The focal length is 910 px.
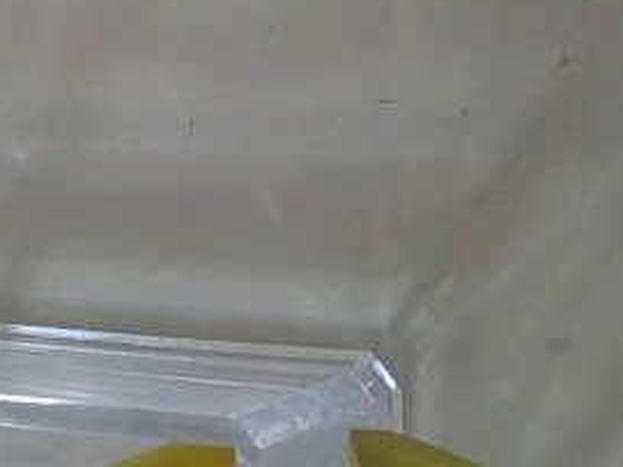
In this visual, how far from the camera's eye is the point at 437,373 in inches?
5.48

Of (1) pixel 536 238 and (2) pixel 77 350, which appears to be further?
(2) pixel 77 350

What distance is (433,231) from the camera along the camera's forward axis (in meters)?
0.134

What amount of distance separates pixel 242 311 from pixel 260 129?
29 millimetres

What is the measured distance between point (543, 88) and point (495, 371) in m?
0.042

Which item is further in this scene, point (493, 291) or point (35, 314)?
point (35, 314)

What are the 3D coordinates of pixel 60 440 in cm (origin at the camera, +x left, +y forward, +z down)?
(4.4, 16.0, 3.6)

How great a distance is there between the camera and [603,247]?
12.8 centimetres

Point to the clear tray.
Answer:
[12,373]

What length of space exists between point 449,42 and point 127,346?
73 millimetres

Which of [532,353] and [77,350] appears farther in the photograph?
[77,350]

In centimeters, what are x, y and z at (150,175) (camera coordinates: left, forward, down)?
(2.6, 14.3, -0.9)

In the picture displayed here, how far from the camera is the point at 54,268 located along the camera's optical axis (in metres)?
0.152

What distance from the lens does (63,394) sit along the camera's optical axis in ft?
0.496

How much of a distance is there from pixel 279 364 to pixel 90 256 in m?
0.036

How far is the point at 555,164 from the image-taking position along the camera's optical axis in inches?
4.98

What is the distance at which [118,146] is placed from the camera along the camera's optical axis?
0.143m

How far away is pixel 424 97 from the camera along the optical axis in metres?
0.129
